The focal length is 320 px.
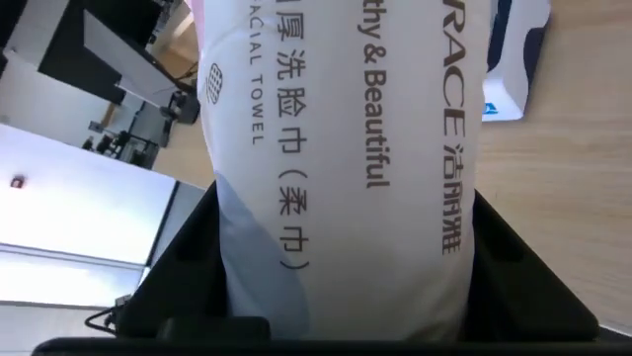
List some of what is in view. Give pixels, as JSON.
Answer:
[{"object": "pack", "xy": [345, 169]}]

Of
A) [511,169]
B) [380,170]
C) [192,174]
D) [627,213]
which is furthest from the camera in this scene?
[192,174]

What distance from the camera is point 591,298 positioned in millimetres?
205

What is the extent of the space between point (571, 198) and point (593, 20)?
0.519ft

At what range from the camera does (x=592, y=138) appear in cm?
23.7

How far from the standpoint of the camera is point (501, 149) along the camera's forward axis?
282 mm

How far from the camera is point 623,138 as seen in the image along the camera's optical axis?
0.223 metres

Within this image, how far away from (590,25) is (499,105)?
0.345 feet

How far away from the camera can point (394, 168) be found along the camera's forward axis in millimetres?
71

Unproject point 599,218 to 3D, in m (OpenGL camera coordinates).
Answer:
(0.194, -0.028, -0.217)

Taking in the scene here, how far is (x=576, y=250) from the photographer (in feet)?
0.719

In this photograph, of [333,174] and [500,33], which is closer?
[333,174]

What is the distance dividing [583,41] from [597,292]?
203 mm

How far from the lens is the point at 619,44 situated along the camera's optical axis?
248 mm

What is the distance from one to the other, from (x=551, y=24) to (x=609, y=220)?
0.618 ft

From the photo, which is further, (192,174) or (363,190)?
(192,174)

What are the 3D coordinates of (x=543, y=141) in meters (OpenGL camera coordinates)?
(0.187, 0.028, -0.260)

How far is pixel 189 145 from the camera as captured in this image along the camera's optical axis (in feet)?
3.267
